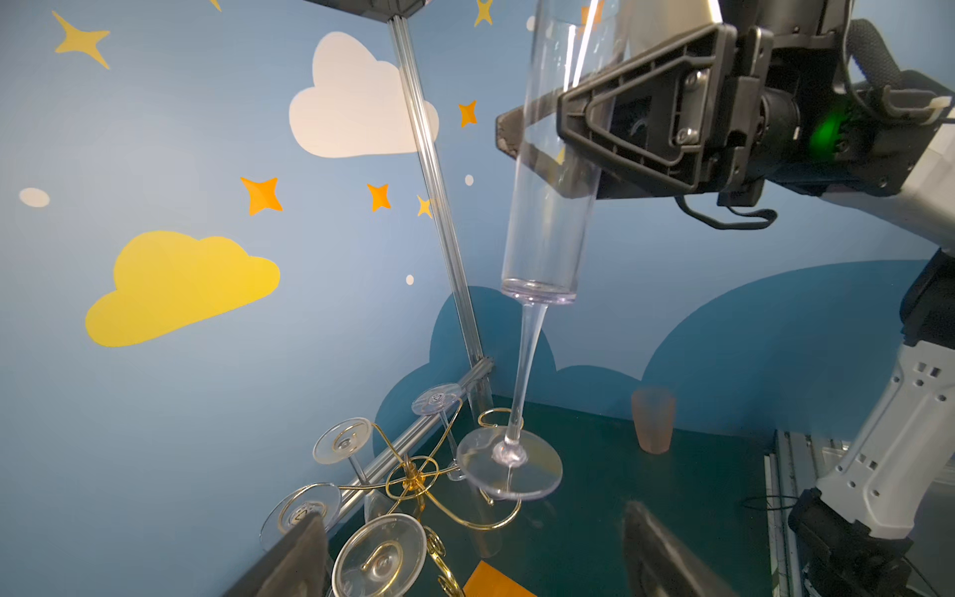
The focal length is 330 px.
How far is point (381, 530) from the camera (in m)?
0.269
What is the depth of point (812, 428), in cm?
64.1
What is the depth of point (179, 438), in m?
0.492
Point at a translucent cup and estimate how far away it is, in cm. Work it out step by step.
Location: (651, 401)
Endpoints: (653, 388), (653, 453)
Apparent size = 453 - 388 = 65 px
Real size: about 12.8 cm
Distance from the camera = focal length * real size / apparent size = 330 * 12.8 / 65 = 65.0 cm
